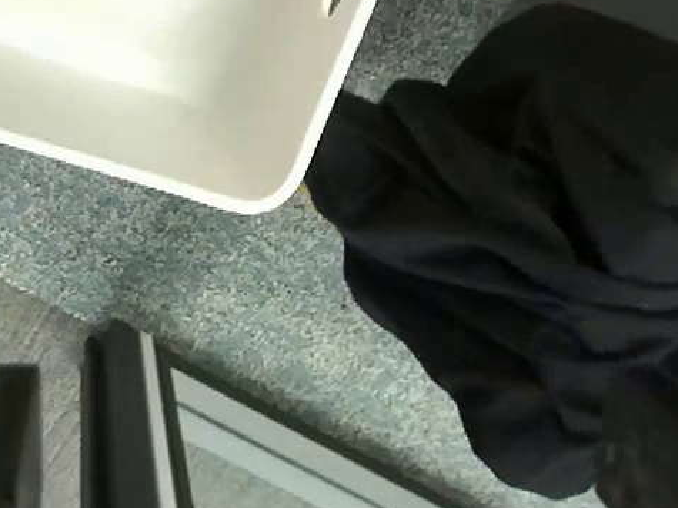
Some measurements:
How far is point column 0, row 72 from where the picture was taken?
Answer: 56.0 centimeters
The black cloth at column 553, row 226 or point column 197, row 270, which one's closer?
Answer: the black cloth at column 553, row 226
Give me the depth of point column 501, row 82.
Answer: 62.5 centimeters
Depth reading at point column 299, row 286?
Answer: 143.9 centimeters
Do you think point column 640, row 26 or point column 277, row 287 is closer to the camera?
Answer: point column 640, row 26
Distance of point column 163, row 338 from the lens?
Answer: 142.0 centimeters
How far is point column 277, row 287 from the black cloth at column 553, row 226?
Answer: 90.0 centimeters
